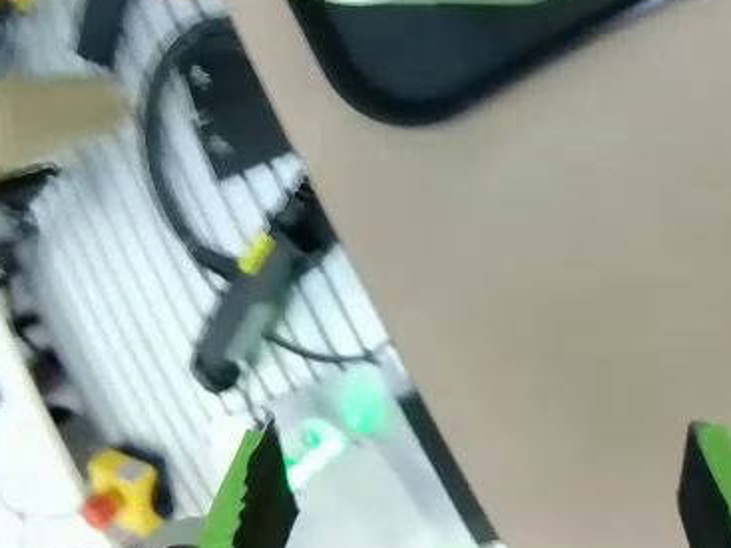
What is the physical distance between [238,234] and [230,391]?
0.140 m

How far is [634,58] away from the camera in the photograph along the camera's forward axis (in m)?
0.306

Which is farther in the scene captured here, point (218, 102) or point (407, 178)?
point (218, 102)

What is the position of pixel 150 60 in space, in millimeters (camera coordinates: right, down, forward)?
(-203, -193, 632)

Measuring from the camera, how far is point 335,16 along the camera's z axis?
36.9cm

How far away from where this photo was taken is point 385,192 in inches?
15.22

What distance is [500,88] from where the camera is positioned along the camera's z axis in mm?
332

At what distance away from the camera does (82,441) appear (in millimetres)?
804

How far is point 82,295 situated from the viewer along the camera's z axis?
0.751 meters

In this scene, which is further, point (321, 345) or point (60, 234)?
point (60, 234)

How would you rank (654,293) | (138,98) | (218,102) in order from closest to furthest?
(654,293) → (218,102) → (138,98)

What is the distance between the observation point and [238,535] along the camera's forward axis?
113 mm

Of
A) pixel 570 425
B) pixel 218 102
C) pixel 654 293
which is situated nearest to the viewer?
pixel 654 293

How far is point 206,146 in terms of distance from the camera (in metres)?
0.603

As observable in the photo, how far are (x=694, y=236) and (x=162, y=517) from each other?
2.132 feet

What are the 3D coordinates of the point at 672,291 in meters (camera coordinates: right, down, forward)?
(0.147, 0.010, 0.326)

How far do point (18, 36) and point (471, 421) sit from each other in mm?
652

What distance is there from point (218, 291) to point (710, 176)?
17.78 inches

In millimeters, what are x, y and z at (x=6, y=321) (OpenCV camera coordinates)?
(-411, 56, 758)

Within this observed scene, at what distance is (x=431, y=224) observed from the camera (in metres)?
0.379

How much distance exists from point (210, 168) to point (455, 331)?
0.309 metres

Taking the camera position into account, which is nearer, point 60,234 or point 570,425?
point 570,425

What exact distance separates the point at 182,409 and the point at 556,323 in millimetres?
458
